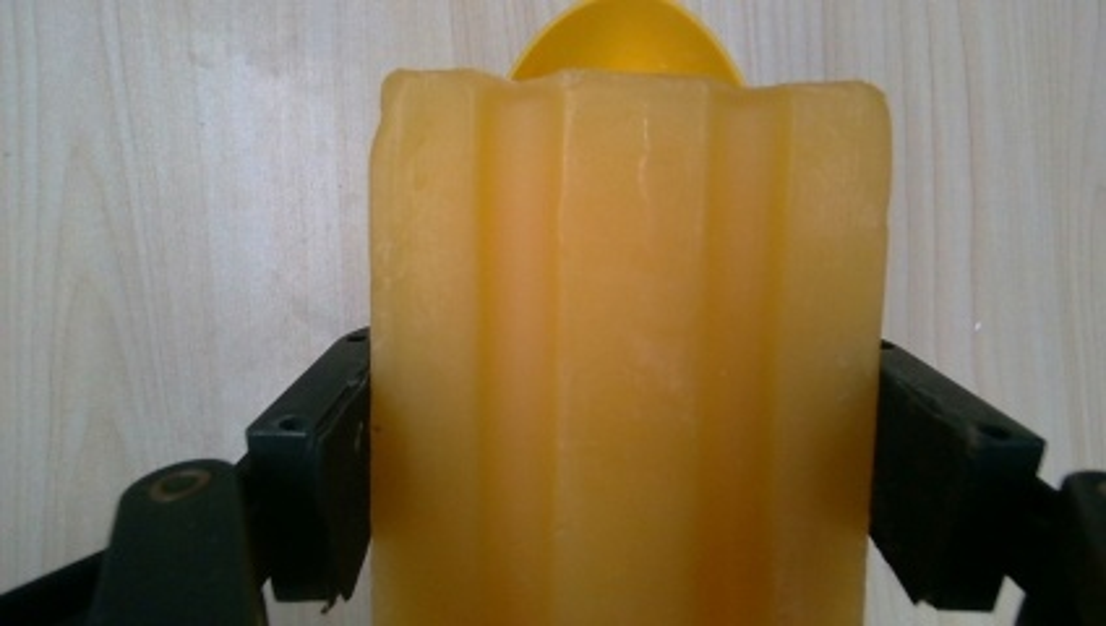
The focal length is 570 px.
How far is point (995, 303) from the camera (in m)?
0.204
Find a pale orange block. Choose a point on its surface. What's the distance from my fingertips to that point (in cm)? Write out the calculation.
Where the fingertips would meet: pixel (596, 345), depth: about 11.2 cm
Pale orange block: pixel (624, 353), depth: about 7.1 cm
Forward = object depth - fingertip depth = 7.1 - 11.2 = -4.1 cm
Right of the fingertips: about 0.0 cm
Down from the fingertips: about -0.1 cm
Total distance = sqrt(forward^2 + right^2 + down^2) = sqrt((-4.1)^2 + 0.0^2 + (-0.1)^2) = 4.1 cm
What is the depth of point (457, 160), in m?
0.071
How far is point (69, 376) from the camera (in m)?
0.177
